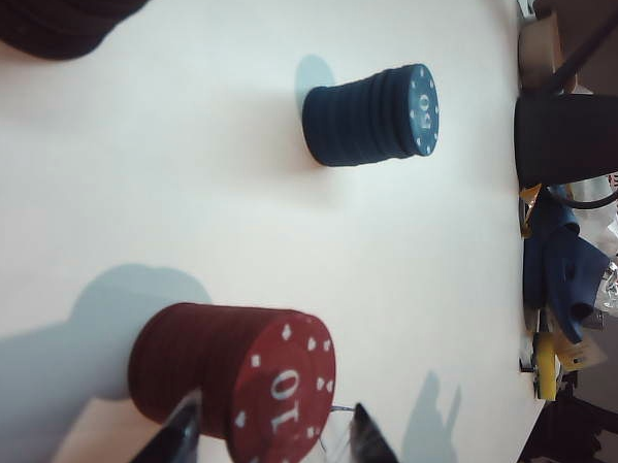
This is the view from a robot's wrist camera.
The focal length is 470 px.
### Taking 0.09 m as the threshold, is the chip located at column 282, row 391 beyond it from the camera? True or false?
True

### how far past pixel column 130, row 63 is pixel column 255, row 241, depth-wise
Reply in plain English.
0.048 m, approximately.

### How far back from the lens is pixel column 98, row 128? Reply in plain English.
Roughly 0.135 m from the viewpoint.

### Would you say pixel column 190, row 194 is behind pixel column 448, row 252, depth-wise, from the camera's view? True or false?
False

